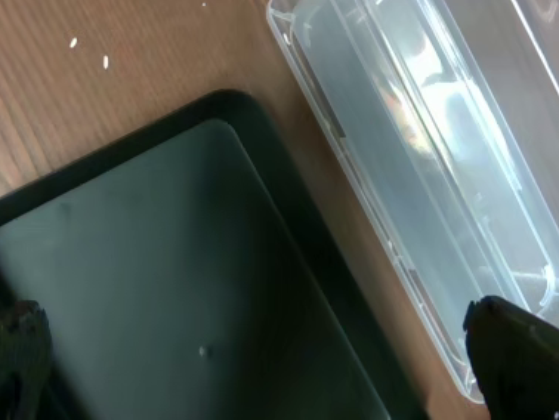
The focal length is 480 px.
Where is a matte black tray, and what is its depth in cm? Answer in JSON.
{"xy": [164, 243], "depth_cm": 29.2}
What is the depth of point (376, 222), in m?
0.338
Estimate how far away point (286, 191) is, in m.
0.313
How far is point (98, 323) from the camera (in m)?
0.276
